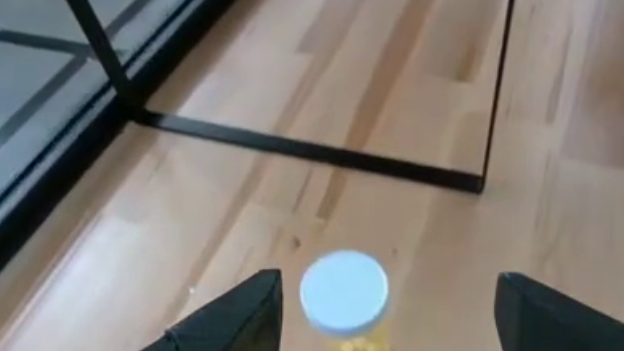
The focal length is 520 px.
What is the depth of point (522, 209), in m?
0.237
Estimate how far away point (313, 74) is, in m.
0.312
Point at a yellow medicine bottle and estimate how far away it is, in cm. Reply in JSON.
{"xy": [345, 279], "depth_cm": 15.4}
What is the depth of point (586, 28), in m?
0.314
